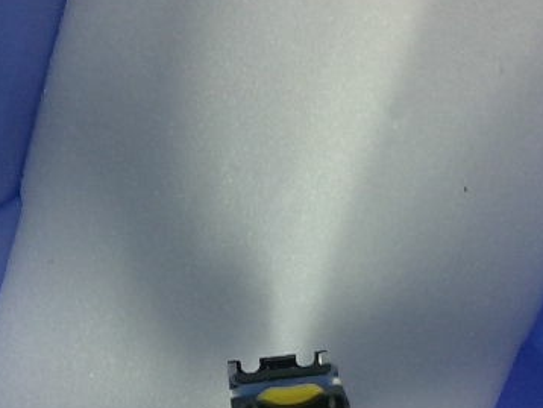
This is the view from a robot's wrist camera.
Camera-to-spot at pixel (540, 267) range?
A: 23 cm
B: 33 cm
A
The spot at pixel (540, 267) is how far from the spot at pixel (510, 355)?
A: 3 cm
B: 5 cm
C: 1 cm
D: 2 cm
A
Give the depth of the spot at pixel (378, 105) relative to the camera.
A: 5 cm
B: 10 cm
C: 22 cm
C
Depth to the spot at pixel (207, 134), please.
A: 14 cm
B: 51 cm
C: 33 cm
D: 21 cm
D
